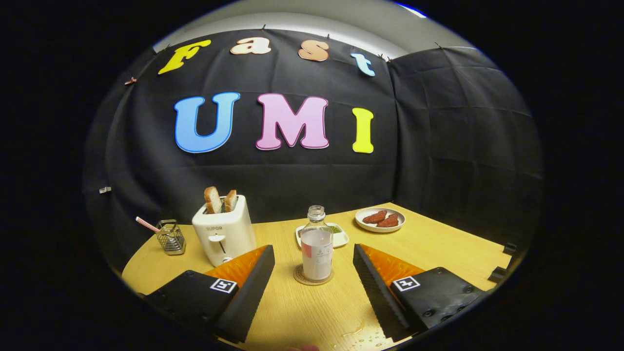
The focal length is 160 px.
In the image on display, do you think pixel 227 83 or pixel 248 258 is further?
pixel 227 83

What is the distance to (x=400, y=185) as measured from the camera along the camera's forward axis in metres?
1.081

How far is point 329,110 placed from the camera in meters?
0.735

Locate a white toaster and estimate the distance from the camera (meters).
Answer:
[224, 234], 0.265 meters

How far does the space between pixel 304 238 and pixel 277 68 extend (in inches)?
31.90

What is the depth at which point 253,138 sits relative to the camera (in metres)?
0.588

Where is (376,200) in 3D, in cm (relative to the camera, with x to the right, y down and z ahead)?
(40.4, 14.3, 101.1)

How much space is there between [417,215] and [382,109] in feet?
2.658

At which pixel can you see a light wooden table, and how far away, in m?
(438, 248), 0.349 m

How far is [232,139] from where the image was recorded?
1.798ft

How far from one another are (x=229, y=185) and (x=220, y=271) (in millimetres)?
565

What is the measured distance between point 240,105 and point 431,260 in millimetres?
912

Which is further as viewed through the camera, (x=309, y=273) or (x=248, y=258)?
(x=309, y=273)

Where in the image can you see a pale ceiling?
(312, 19)

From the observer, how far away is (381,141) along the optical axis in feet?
3.124

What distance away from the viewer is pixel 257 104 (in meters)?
0.565

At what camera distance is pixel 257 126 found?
0.586 m

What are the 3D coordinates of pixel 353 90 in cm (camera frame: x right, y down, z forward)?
(22.4, -62.9, 79.0)

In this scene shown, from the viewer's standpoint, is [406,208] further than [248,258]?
Yes

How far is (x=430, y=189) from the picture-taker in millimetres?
889
